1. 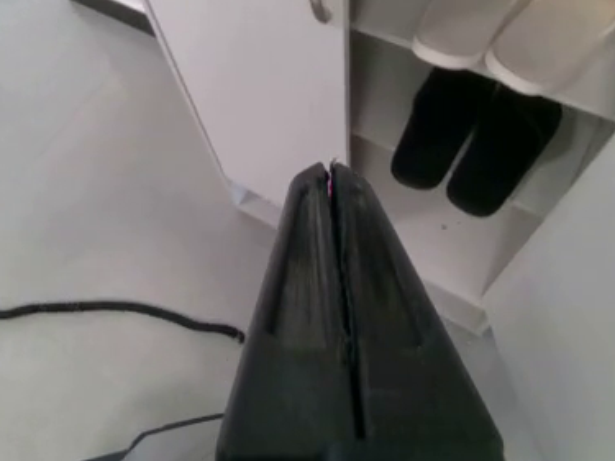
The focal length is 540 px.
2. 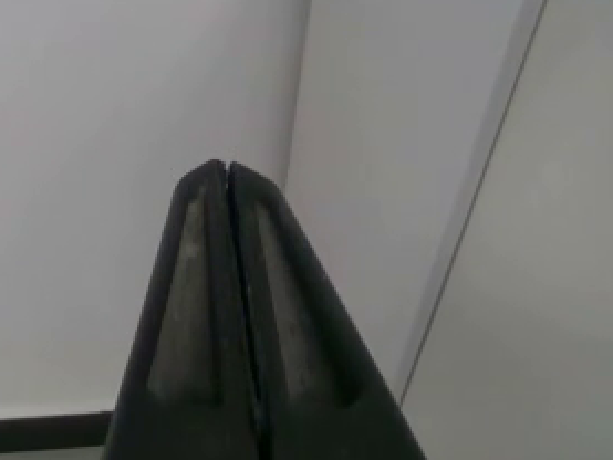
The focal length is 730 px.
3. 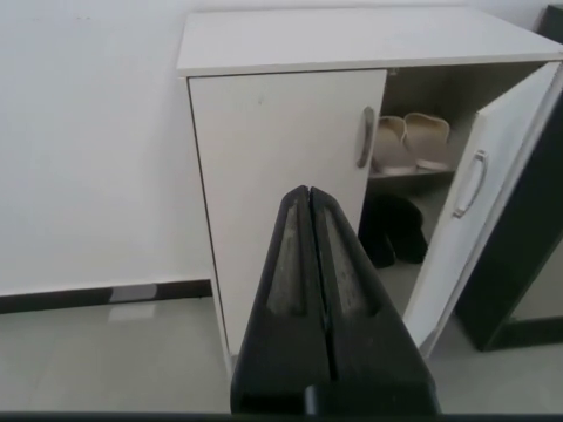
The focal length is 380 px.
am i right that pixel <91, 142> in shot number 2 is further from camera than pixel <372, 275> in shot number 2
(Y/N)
Y
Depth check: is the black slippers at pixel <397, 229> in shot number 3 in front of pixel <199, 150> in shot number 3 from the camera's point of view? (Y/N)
N
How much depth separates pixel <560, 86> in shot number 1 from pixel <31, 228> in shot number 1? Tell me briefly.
62.2 centimetres.
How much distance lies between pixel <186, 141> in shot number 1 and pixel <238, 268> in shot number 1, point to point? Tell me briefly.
Roughly 34.1 centimetres in a straight line.
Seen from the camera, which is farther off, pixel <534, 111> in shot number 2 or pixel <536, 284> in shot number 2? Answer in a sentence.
Pixel <536, 284> in shot number 2 is further.
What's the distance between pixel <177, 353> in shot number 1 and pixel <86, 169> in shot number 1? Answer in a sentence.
They're about 49.2 centimetres apart.
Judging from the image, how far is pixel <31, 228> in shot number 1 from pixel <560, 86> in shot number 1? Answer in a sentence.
I get 107.4 centimetres.
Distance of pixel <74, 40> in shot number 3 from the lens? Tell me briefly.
Around 68.7 centimetres.
